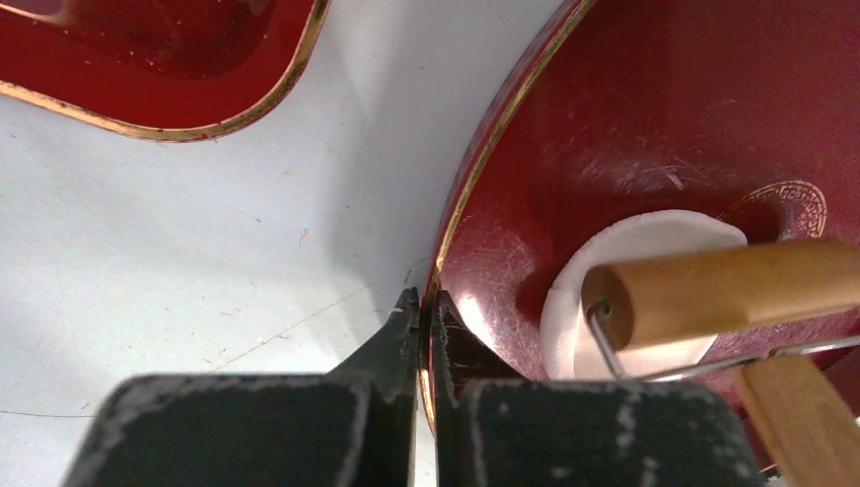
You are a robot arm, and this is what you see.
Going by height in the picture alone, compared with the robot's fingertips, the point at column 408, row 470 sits lower.
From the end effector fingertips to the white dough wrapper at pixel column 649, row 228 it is 3 inches.
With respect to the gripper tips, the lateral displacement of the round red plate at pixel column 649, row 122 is 3 inches right.
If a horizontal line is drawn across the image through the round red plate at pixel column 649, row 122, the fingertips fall below it.
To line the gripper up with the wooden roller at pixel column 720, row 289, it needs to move 4 inches right.
